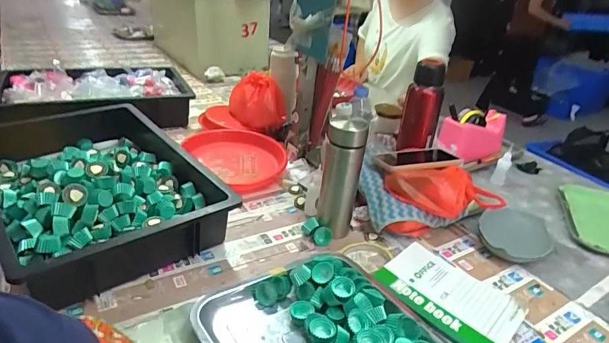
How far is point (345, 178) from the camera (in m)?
0.678
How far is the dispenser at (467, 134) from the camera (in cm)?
105.7
